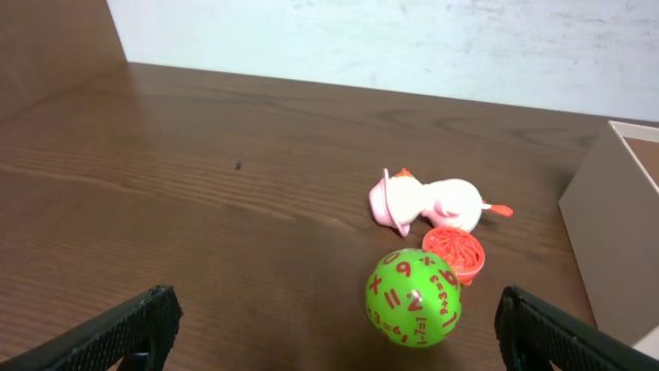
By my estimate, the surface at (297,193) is 370 mm from the camera.
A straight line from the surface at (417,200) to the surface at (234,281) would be 176 mm long.
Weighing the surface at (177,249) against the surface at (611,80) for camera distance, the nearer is the surface at (177,249).
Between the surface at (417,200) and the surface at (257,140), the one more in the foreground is the surface at (417,200).
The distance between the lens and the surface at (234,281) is 277 mm.
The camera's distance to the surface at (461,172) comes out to 412 mm.
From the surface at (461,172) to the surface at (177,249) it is 328 mm.
